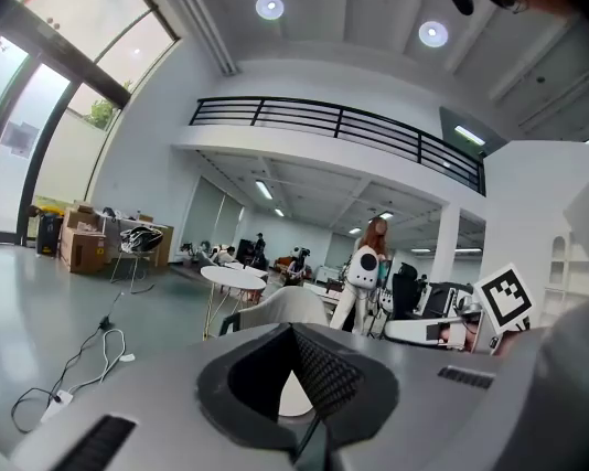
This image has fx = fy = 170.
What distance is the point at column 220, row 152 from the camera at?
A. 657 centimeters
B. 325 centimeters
B
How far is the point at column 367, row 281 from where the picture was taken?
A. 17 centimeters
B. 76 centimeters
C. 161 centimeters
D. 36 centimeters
C
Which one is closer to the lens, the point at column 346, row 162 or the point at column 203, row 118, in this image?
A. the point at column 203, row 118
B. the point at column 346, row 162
B
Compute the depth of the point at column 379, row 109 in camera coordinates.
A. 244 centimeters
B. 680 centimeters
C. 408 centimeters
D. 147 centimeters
A
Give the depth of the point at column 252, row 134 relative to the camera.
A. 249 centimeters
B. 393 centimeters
A
